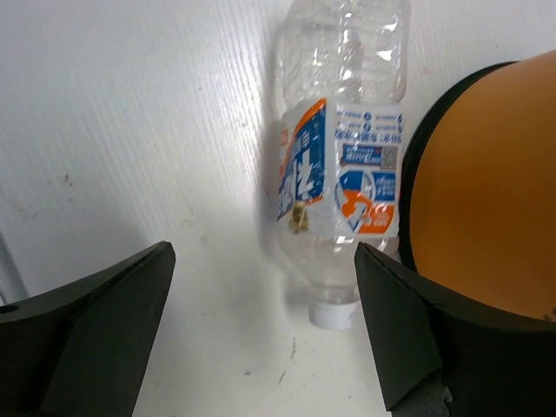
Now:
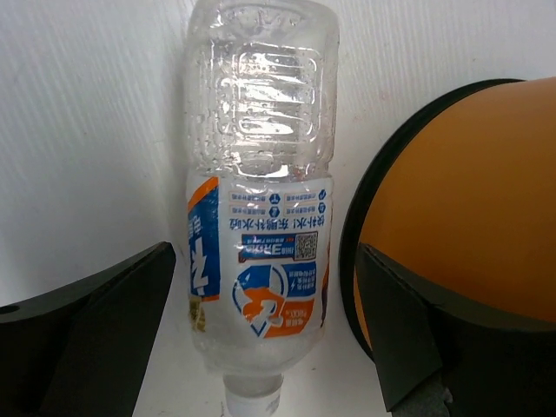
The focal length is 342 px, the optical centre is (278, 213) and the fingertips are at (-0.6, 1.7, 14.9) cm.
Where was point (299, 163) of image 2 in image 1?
[384, 92]
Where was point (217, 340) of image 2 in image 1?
[318, 235]
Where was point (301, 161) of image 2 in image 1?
[386, 90]
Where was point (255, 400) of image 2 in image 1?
[338, 307]
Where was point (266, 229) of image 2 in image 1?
[360, 140]
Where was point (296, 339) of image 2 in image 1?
[381, 239]
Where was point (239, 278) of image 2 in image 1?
[339, 180]
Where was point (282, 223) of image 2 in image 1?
[373, 136]
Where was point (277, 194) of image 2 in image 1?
[370, 112]
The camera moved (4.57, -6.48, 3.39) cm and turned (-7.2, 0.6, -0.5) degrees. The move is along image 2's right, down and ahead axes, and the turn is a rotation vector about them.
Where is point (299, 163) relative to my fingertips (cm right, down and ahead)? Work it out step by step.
Match in image 1: (384, 92)
Lens distortion: small
Corrected for the turn = (384, 92) rotated by (7.2, -0.6, 0.5) degrees = (387, 43)
Disparity in y = 43 - 163 = -120 px
Pixels from centre = 43 - 213 = -170 px
Depth = (focal length × move down - pixels from centre × move ahead) / disparity = (342 × (-6.48) - (-170) × 3.39) / (-120) = (-2216.16 - (-576.3)) / (-120) = -1639.86 / (-120) = 13.7 cm
Right of the camera = (x - centre x) × depth / focal length = (299 - 278) × 13.7 / 342 = 0.8 cm
Down from the camera = (y - centre y) × depth / focal length = (163 - 213) × 13.7 / 342 = -2.0 cm
From the fingertips = (right, down, depth) - fingertips = (0.8, -2.0, 13.7) - (-0.6, 1.7, 14.9) = (1.4, -3.7, -1.2) cm
Would closing now pinch that exact spot? no
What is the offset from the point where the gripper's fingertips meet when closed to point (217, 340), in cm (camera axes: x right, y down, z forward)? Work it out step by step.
Match in image 1: (318, 235)
Lens distortion: small
Corrected for the turn = (318, 235) rotated by (7.2, -0.6, 0.5) degrees = (314, 192)
Disparity in y = 192 - 340 = -148 px
Pixels from centre = 192 - 213 = -21 px
Depth = (focal length × move down - pixels from centre × move ahead) / disparity = (342 × (-6.48) - (-21) × 3.39) / (-148) = (-2216.16 - (-71.19)) / (-148) = -2144.97 / (-148) = 14.5 cm
Right of the camera = (x - centre x) × depth / focal length = (217 - 278) × 14.5 / 342 = -2.6 cm
Down from the camera = (y - centre y) × depth / focal length = (340 - 213) × 14.5 / 342 = 5.4 cm
From the fingertips = (right, down, depth) - fingertips = (-2.6, 5.4, 14.5) - (-0.6, 1.7, 14.9) = (-2.0, 3.7, -0.4) cm
Would closing now pinch that exact spot? no
